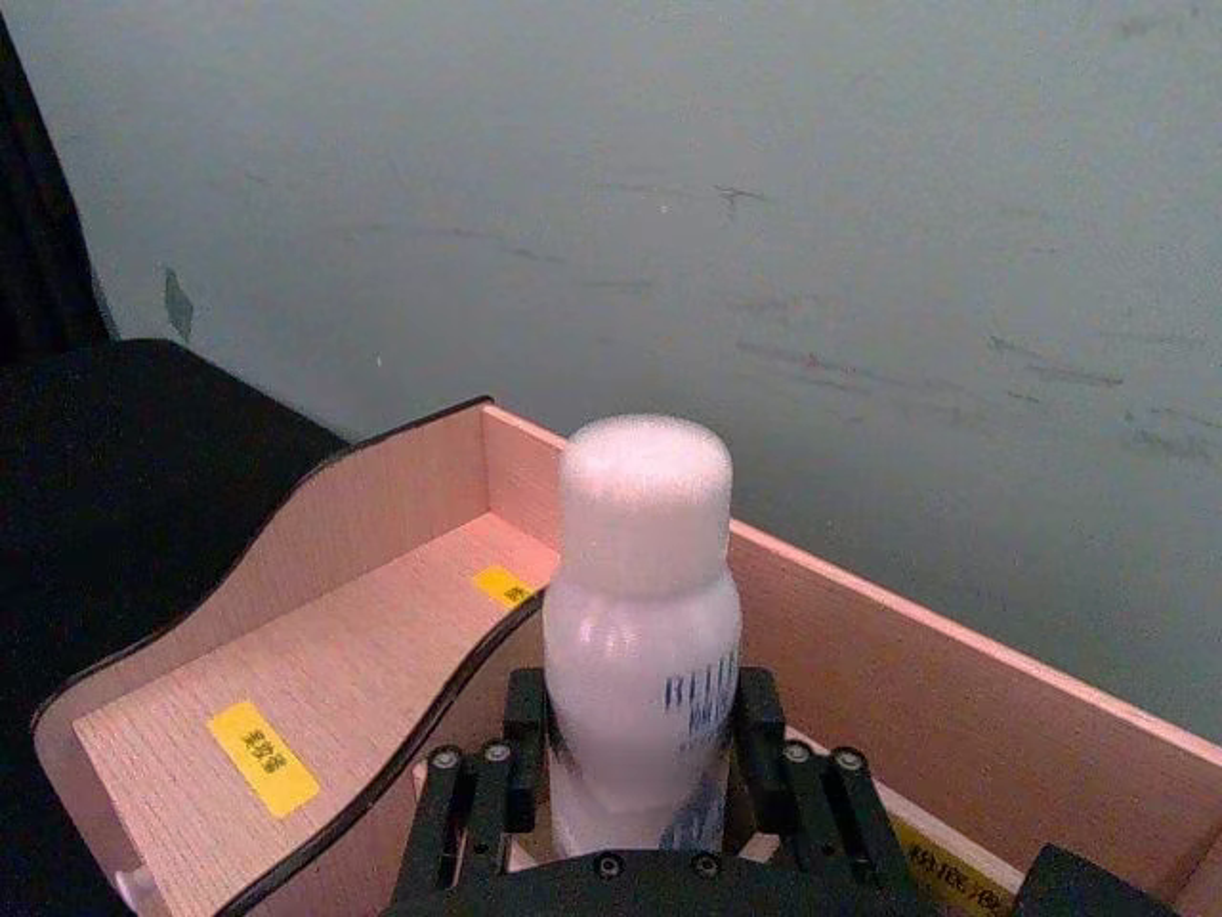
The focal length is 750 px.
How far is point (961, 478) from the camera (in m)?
0.278
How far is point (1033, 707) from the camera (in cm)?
19.0
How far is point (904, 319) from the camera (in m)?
0.269
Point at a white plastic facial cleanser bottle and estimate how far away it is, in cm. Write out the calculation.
Position in the image: (642, 572)
Endpoints: (543, 636), (739, 636)
Apparent size = 739 - 543 = 196 px
Real size ≈ 3.7 cm
Distance = focal length · real size / apparent size = 750 · 3.7 / 196 = 14.2 cm
